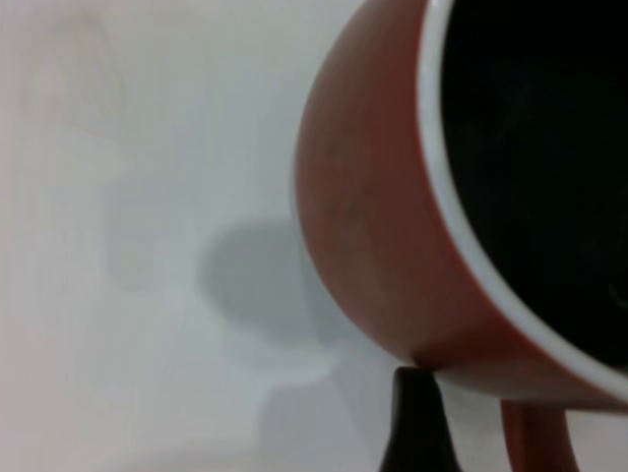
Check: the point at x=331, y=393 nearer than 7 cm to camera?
no
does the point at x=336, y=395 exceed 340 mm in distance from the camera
no
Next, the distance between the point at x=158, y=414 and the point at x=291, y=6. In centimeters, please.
about 11.2 cm
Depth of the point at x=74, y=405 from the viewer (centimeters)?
about 15.5 cm
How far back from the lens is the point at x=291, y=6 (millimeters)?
about 167 mm
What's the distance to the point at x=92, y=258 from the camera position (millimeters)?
about 157 mm
